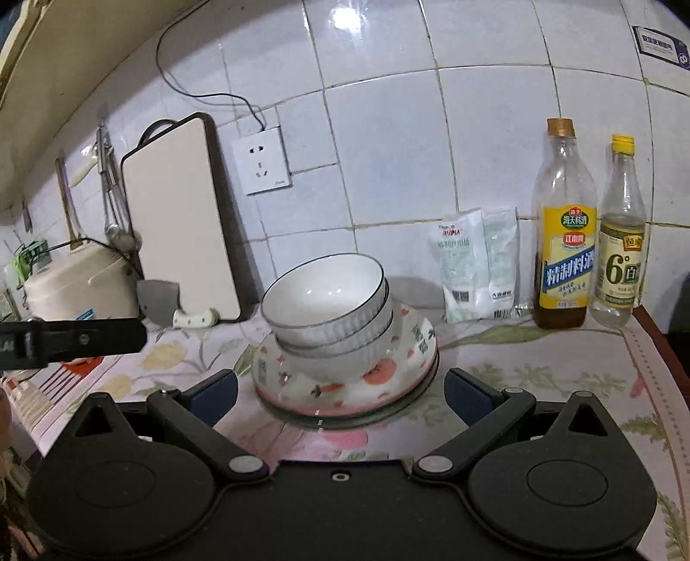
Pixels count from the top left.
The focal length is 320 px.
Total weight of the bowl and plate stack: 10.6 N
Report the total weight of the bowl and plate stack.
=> 10.6 N
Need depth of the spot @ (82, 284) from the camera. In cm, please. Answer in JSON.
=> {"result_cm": 48.8}
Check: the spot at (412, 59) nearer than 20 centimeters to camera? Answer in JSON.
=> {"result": false}
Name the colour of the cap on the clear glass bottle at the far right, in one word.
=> Yellow
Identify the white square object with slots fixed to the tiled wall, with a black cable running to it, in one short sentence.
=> It is a wall power socket.
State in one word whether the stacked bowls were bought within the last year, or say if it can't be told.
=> Unknown
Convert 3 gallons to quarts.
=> 12 quarts
